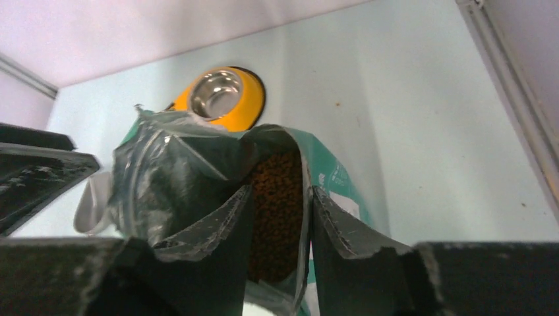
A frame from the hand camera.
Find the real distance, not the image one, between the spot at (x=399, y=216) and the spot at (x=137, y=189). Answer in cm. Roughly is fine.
Around 41 cm.

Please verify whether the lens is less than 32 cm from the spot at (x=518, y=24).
Nope.

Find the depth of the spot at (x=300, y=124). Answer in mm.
Around 585 mm.

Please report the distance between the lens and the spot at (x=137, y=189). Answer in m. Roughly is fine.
Around 0.18 m.

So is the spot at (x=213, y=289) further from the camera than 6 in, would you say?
Nope.

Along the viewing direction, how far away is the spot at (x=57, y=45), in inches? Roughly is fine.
Around 29 in.

